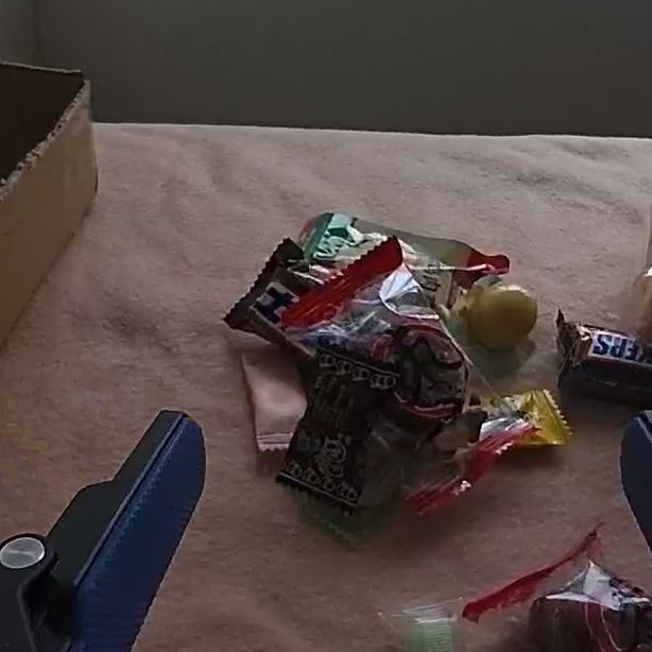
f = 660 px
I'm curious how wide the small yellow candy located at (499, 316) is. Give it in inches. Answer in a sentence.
A grasp on the small yellow candy located at (499, 316) requires a jaw opening of about 1.2 in.

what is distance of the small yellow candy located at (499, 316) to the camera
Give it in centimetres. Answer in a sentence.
The small yellow candy located at (499, 316) sits 26.1 cm from the camera.

